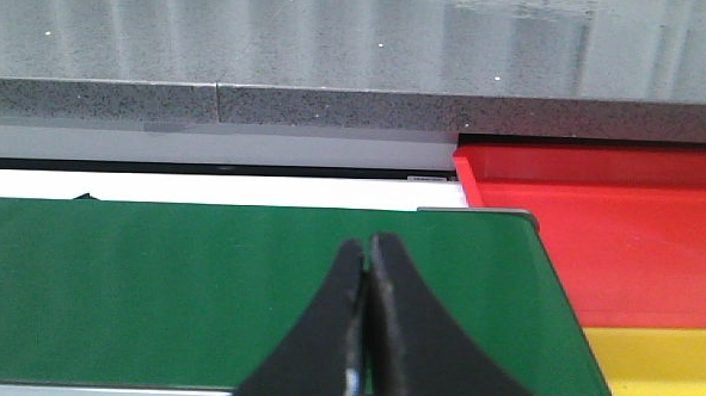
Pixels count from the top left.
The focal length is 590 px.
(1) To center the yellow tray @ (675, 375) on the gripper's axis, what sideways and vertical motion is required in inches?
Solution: Slide 6.9 inches to the right and 7.3 inches down.
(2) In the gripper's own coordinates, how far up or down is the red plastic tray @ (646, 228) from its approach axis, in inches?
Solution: For the arm to point straight at the red plastic tray @ (646, 228), its up/down shift in gripper coordinates is 7.3 inches down.
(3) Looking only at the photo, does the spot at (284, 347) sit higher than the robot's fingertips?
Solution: No.
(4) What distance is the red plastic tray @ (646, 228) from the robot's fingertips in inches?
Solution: That's about 17.6 inches.
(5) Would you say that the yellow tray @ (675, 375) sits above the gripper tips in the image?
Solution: No.
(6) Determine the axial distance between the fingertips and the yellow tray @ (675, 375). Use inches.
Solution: About 6.8 inches along the axis.
